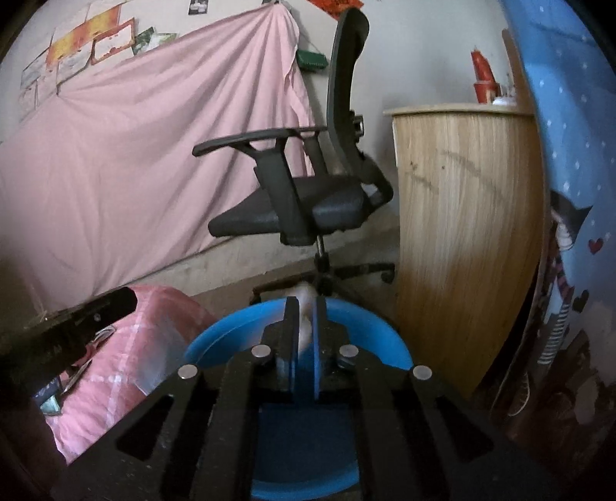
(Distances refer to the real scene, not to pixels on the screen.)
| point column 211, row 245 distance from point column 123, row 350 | 95.8 cm |
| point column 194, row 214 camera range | 101.9 cm |
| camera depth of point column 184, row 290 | 118.2 cm |
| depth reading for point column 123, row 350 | 20.8 cm |
